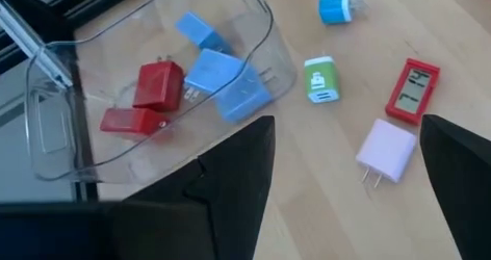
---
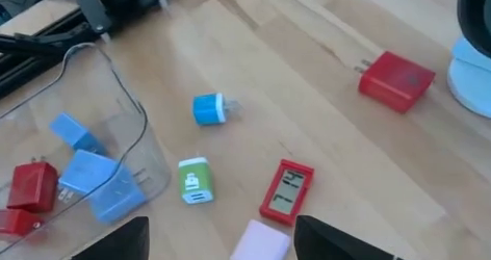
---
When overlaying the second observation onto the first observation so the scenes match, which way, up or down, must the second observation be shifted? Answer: up
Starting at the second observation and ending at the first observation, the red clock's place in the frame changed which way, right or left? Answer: right
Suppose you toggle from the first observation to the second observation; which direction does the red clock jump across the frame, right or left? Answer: left
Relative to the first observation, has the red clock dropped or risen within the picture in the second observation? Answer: dropped
